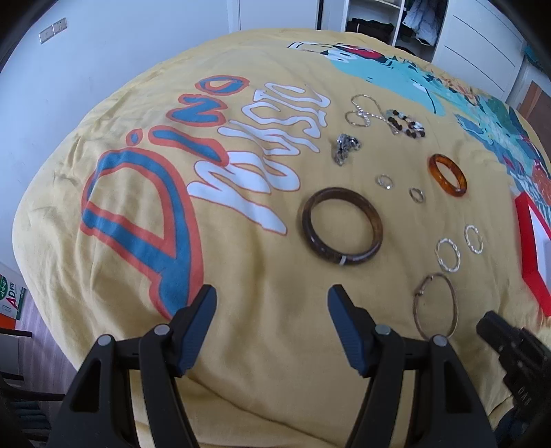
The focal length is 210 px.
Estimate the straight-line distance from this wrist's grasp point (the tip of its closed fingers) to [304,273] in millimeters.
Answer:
33

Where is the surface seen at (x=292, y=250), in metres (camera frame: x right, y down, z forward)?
(0.015, 0.013, 0.160)

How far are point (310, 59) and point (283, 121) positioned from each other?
0.331m

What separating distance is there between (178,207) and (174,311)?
9.1 centimetres

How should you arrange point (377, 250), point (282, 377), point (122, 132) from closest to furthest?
point (282, 377) → point (377, 250) → point (122, 132)

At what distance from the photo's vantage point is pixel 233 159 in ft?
0.648

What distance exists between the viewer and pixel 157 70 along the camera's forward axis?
1.340ft

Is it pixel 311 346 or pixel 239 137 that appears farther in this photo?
pixel 239 137

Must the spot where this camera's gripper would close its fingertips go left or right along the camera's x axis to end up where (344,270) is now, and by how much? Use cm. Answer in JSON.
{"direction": "right", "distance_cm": 5.6}

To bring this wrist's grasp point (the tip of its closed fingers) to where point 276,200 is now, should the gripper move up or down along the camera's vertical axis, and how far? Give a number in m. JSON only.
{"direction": "up", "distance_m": 0.062}

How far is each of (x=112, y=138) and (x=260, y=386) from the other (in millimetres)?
384

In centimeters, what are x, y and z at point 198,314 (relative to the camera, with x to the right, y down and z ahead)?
(-3.4, 3.7, 8.8)

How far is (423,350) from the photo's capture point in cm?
6.0

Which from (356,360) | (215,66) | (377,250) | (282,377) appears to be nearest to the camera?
(356,360)

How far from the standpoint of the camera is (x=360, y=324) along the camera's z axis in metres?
0.078

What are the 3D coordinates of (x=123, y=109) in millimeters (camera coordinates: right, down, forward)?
(-310, -255, 301)

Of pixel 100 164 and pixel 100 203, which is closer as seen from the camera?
pixel 100 203

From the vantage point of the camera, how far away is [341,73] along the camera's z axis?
1.153ft

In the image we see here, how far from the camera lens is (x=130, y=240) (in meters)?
0.159

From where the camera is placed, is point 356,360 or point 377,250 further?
point 377,250

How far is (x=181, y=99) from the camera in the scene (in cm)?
28.6

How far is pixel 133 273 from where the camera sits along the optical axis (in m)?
0.146

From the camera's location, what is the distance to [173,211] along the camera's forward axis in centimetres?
17.4

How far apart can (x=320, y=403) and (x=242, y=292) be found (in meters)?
0.101

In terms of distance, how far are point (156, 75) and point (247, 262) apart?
0.573 meters

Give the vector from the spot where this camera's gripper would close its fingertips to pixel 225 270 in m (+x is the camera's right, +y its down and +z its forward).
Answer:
(-0.035, -0.007, 0.022)

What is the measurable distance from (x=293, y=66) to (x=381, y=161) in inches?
11.96
